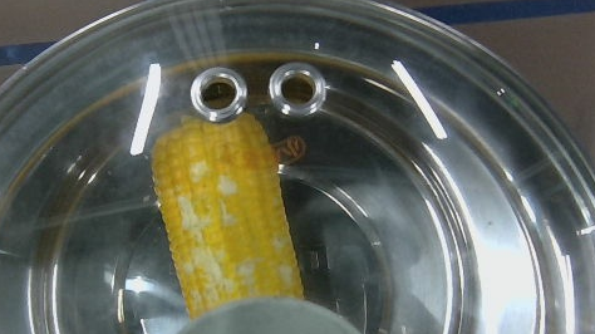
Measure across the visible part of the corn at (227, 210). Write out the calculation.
Actual size ≈ 4.8 cm
Edge pixels: (164, 223), (281, 200)
Size in pixels = √((281 − 164)² + (223 − 200)²) = 119 px
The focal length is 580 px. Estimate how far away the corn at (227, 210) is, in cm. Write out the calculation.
Depth = focal length × actual size / size in pixels = 580 × 4.8 / 119 = 23.4 cm
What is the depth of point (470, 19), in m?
0.300
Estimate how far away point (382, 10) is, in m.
0.181
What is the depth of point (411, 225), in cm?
26.6
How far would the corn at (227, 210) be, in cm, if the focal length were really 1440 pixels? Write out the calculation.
Depth = focal length × actual size / size in pixels = 1440 × 4.8 / 119 = 58.1 cm
